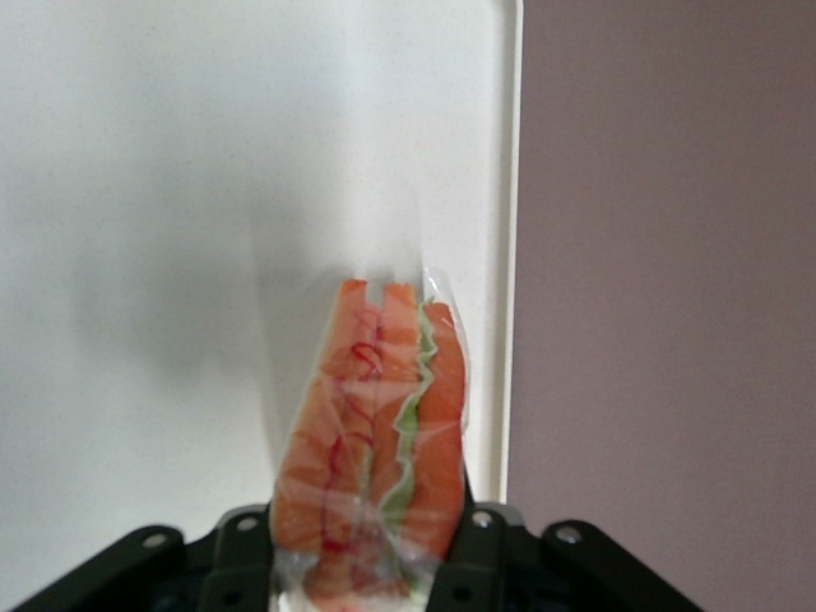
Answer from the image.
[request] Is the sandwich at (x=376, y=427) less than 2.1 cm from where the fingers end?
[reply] no
